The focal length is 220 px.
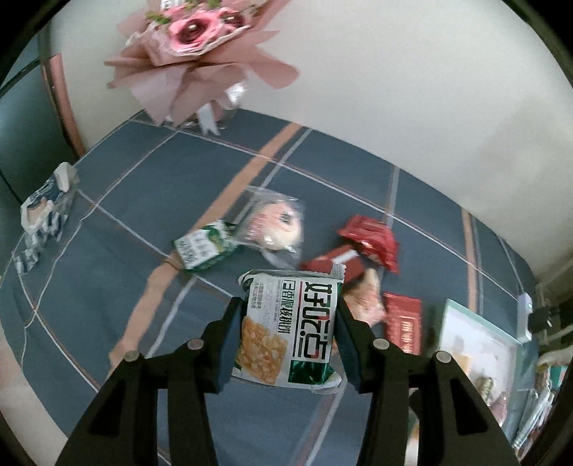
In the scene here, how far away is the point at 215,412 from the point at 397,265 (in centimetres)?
28.9

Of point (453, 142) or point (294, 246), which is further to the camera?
point (453, 142)

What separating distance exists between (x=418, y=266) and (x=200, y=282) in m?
0.299

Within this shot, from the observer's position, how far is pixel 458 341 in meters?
0.229

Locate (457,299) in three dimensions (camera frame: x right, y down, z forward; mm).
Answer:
(274, 84, 266)

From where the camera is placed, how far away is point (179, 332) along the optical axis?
0.200m

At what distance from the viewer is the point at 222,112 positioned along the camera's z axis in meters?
0.377

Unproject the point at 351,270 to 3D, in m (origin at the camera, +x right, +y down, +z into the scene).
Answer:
(0.074, 0.027, 0.240)

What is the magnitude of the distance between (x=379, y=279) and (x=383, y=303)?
0.033 meters

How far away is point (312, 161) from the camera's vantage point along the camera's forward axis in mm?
362

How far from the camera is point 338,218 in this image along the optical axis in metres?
0.305

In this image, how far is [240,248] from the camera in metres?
0.259

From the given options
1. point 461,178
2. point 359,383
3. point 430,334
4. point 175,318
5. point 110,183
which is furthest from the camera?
point 461,178

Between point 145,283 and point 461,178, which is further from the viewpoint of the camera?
point 461,178

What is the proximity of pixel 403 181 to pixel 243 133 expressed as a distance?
32.8cm

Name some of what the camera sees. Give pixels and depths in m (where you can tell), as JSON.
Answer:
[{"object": "pink bouquet", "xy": [197, 46]}, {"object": "table", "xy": [143, 200], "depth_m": 0.274}]

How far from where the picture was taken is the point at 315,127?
416 mm

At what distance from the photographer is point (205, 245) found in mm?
229
